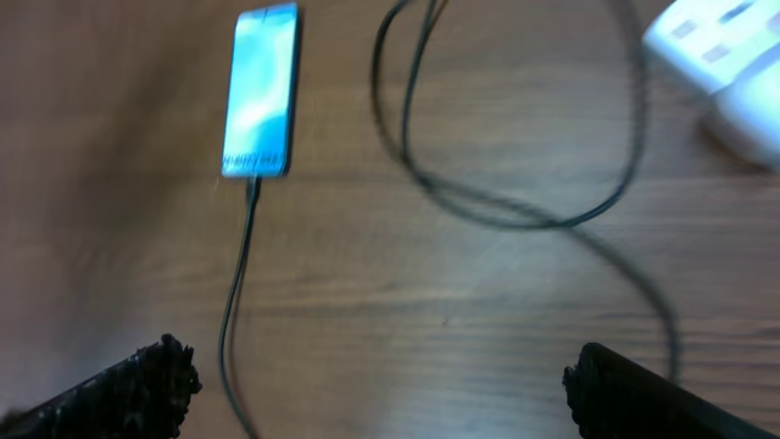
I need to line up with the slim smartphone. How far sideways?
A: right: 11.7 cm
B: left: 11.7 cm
B: left: 11.7 cm
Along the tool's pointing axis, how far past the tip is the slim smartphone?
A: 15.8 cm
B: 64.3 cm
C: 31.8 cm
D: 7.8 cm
C: 31.8 cm
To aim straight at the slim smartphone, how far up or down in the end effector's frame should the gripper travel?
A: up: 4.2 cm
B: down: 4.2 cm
A: up: 4.2 cm
